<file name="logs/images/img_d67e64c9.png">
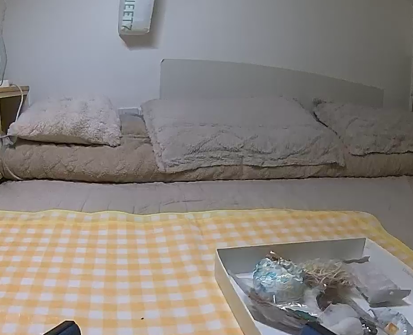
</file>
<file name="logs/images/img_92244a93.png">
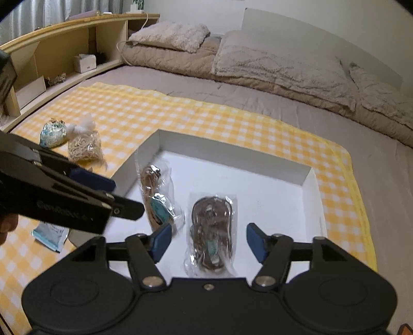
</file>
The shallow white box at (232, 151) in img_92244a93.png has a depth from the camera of 360 millimetres.
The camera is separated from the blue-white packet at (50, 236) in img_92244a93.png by 209 millimetres.
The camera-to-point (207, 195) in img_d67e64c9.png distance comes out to 929 millimetres.
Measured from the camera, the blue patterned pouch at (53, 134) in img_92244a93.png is 339 millimetres away.
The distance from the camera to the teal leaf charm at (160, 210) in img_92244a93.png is 260 millimetres.
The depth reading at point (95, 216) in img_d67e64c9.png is 731 millimetres.
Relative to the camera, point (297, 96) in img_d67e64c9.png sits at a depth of 1539 millimetres.
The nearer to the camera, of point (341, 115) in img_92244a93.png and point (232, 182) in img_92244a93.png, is point (232, 182) in img_92244a93.png.
